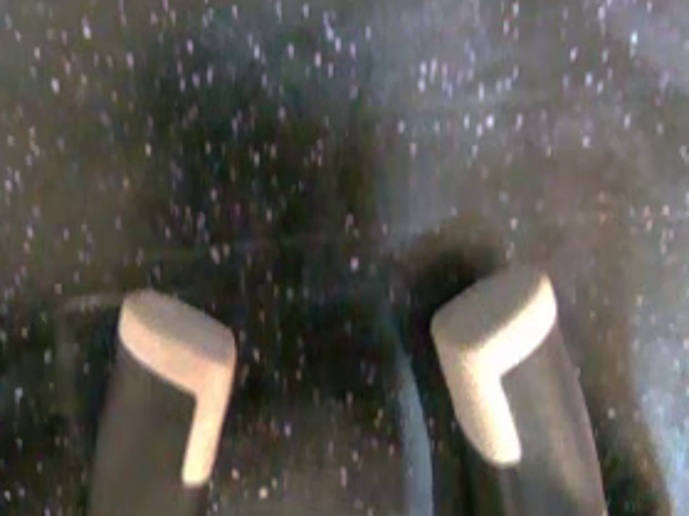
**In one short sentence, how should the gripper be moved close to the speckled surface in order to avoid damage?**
It should be lowered slowly and gently so that the fingertips do not scrape the surface.

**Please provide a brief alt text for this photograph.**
Two pale-tipped gripper fingers above a dark, speckled surface

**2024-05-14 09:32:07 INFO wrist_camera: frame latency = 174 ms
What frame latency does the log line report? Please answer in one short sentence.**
The reported frame latency is 174 ms.

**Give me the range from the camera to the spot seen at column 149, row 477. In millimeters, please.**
around 77 mm

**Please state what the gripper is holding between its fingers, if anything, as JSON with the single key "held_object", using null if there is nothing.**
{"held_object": null}

